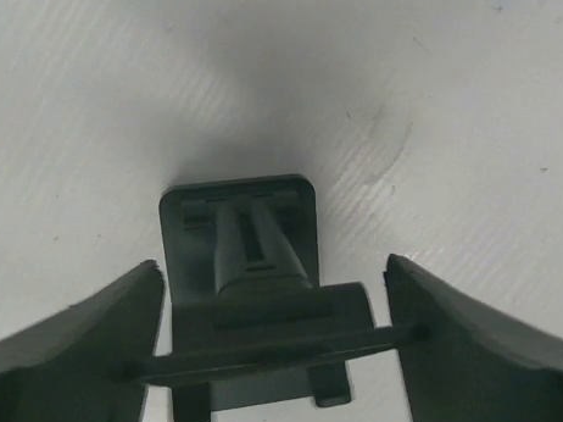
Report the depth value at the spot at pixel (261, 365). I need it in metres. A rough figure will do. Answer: 0.10m.
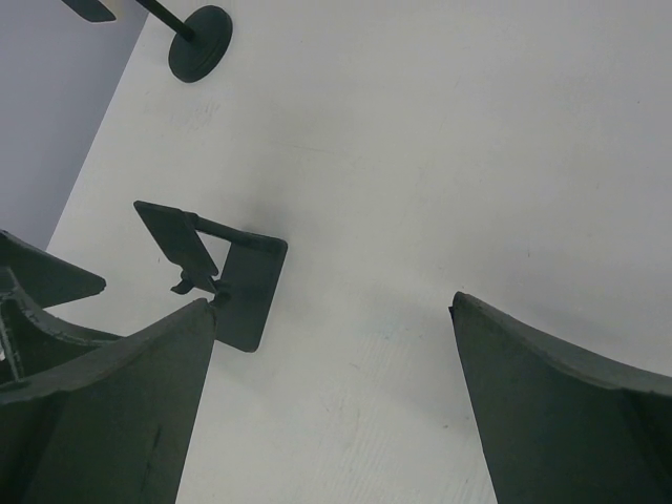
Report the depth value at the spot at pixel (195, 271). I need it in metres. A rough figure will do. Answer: 0.35m.
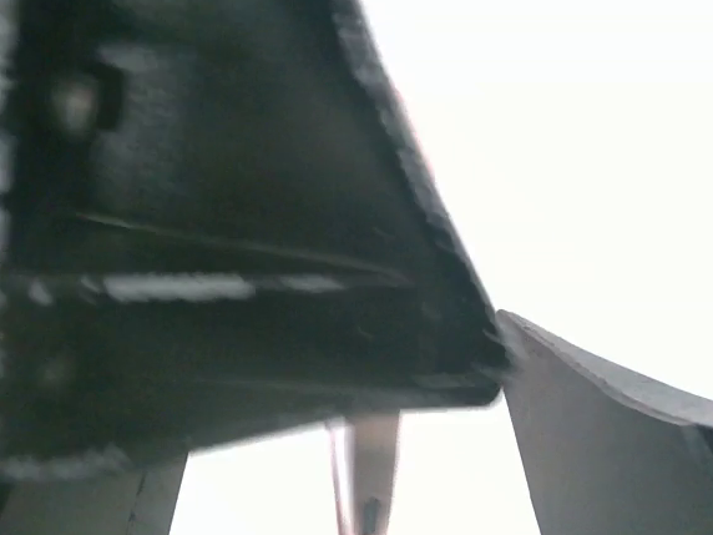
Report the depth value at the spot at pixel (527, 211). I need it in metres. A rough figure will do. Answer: 0.36m.
